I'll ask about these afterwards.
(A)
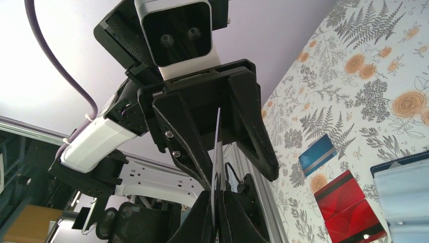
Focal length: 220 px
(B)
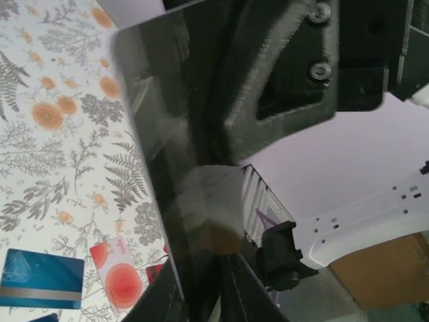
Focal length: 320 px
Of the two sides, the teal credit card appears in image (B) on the left.
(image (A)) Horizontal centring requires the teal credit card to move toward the left.
